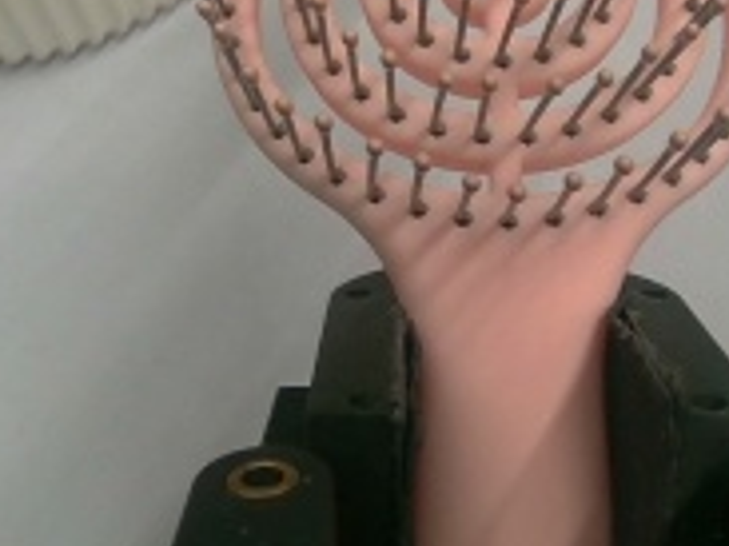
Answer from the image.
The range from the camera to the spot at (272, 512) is seven centimetres.
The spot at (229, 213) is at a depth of twenty-one centimetres.
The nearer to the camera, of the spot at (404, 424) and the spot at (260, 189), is the spot at (404, 424).
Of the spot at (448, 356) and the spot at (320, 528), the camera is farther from the spot at (448, 356).
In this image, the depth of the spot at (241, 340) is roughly twenty centimetres.
